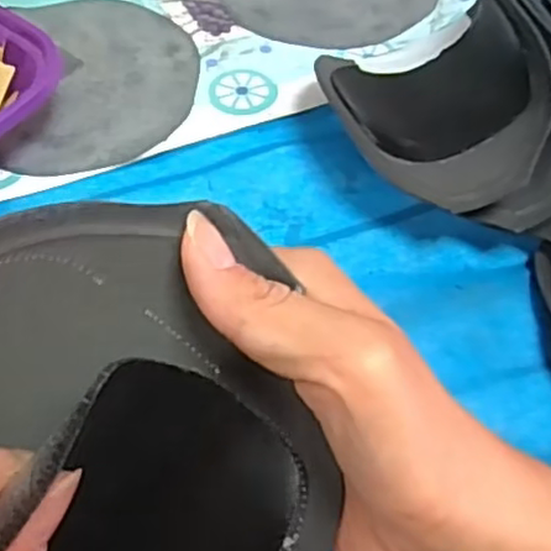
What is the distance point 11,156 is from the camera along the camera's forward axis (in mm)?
408

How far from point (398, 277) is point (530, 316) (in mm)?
63

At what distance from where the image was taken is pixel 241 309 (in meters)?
0.186

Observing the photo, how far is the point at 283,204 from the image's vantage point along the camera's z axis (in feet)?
1.309

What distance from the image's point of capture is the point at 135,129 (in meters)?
0.422

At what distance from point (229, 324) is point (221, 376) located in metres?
0.035

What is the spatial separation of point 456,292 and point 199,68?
0.207 metres

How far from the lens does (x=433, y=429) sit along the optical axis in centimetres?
18.6

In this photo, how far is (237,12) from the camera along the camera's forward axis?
1.593ft

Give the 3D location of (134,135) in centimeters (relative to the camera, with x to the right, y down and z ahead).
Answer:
(-8.0, -7.9, 41.9)

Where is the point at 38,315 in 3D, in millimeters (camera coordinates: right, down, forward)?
(-65, 11, 205)

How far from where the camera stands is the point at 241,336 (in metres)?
0.186

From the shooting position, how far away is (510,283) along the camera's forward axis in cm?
37.3

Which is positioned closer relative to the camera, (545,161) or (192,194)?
(545,161)

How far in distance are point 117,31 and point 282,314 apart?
0.343 m

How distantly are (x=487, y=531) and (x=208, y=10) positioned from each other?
1.288ft

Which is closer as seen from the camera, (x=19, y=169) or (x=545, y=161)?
(x=545, y=161)

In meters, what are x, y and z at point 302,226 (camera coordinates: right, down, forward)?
(0.013, -0.026, 0.392)

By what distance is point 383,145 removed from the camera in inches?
14.54

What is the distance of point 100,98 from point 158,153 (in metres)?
0.056
